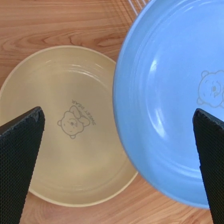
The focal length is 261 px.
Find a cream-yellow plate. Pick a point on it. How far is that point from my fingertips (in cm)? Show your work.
Where the fingertips would meet: pixel (117, 115), depth ≈ 14.9 cm
Cream-yellow plate: pixel (70, 122), depth ≈ 34.1 cm
Forward = object depth - fingertip depth = 34.1 - 14.9 = 19.2 cm
Right of the fingertips ≈ -6.3 cm
Down from the fingertips ≈ 3.4 cm
Total distance = √(forward² + right² + down²) = √(19.2² + (-6.3)² + 3.4²) = 20.5 cm
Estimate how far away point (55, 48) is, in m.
0.333
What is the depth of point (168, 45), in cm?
20.5
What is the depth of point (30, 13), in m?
0.370
